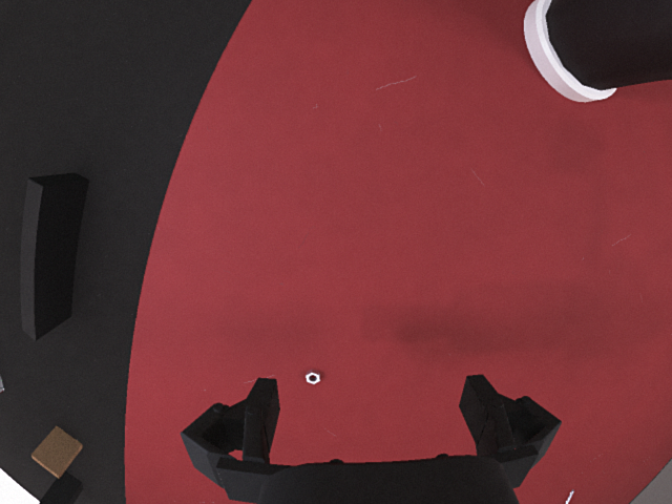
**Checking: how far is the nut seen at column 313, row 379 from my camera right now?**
9.2 inches

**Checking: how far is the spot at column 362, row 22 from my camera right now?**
6.7 inches

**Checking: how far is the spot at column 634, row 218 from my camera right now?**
7.9 inches

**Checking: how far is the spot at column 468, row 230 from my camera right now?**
8.1 inches

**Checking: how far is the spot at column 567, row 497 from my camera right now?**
12.1 inches

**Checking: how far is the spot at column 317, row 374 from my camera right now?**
9.0 inches

